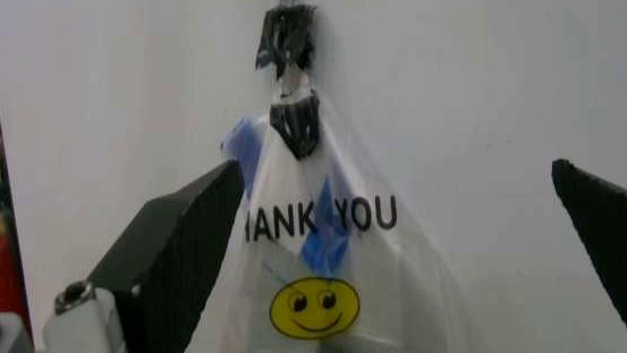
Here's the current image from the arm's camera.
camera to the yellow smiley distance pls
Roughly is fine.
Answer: 0.44 m, roughly.
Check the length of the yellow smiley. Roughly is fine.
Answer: I'd say 0.11 m.
